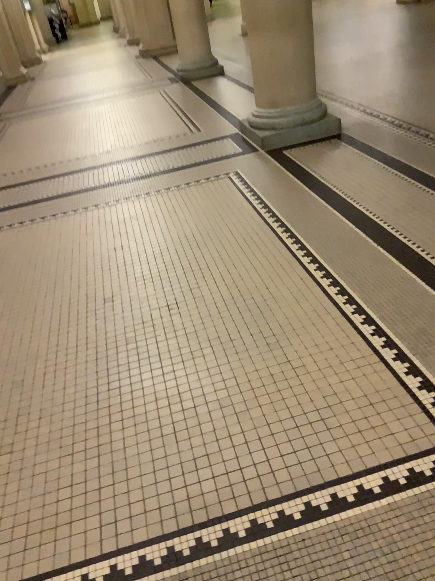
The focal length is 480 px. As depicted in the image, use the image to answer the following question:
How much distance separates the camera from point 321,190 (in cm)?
326

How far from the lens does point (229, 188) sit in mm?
3598

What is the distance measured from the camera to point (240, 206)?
129 inches

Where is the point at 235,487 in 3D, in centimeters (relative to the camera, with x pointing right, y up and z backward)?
(6, -62, -145)

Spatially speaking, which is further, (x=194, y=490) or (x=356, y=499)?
(x=194, y=490)

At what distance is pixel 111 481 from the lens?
1.55m

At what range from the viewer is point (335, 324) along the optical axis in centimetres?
202

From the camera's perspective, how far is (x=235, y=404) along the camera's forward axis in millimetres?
1746

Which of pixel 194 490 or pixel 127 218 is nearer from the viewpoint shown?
pixel 194 490

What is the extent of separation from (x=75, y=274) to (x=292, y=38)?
8.62ft

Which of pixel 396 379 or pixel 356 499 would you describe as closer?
pixel 356 499

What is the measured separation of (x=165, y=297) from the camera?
244 centimetres

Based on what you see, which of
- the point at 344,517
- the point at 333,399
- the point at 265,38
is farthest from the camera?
the point at 265,38

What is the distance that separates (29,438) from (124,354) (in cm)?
51

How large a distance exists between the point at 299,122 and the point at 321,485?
3455mm

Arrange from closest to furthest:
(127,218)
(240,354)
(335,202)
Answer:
(240,354) → (335,202) → (127,218)

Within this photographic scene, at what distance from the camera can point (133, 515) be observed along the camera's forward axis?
1432 millimetres

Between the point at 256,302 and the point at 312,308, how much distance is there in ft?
0.90

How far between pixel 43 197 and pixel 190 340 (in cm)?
265

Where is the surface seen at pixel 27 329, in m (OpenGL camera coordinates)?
(-0.96, -0.23, -2.42)

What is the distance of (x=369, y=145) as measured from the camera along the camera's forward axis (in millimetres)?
3918

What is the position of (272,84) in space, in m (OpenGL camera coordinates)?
(0.47, 1.71, -4.09)

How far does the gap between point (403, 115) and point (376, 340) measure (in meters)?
3.31
